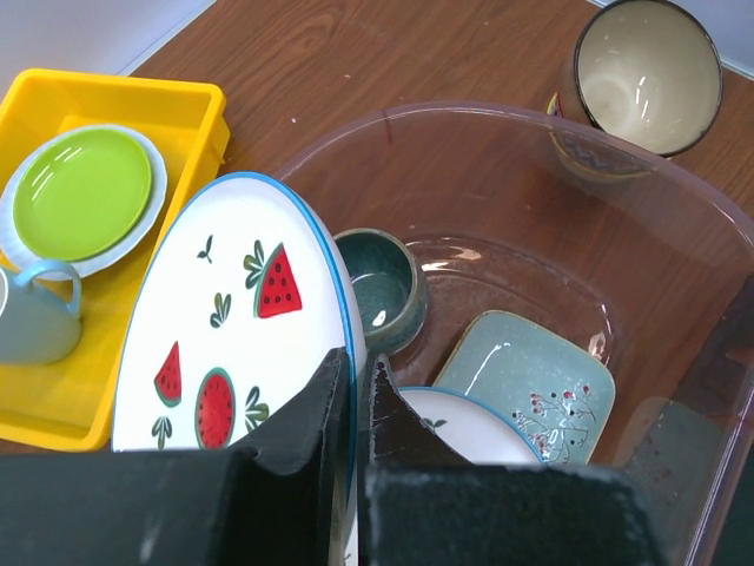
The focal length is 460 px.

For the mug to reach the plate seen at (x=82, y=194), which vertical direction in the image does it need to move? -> up
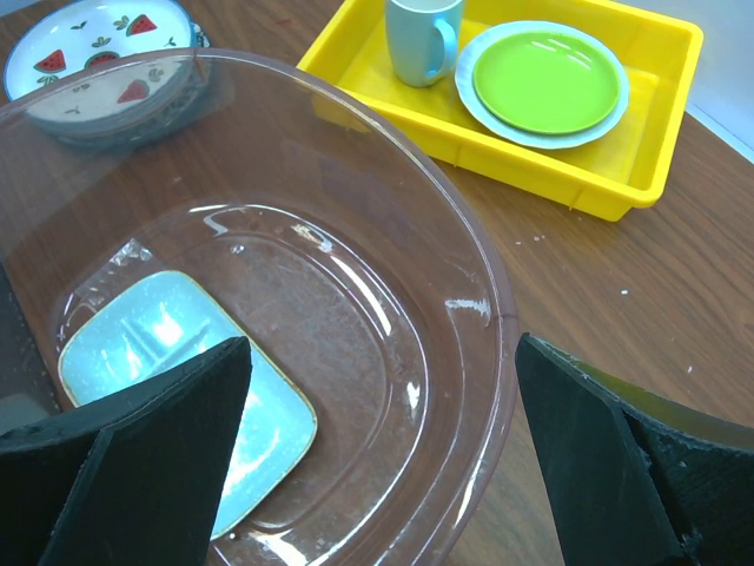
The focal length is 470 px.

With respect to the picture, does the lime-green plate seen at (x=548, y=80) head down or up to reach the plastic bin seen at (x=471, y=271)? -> down
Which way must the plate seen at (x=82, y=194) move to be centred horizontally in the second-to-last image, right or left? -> right
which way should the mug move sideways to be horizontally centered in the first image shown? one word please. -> right
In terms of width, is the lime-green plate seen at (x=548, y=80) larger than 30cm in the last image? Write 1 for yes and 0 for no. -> 0
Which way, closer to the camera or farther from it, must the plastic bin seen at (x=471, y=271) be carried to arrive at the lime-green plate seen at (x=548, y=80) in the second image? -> farther
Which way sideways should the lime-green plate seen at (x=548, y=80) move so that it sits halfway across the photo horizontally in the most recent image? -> left
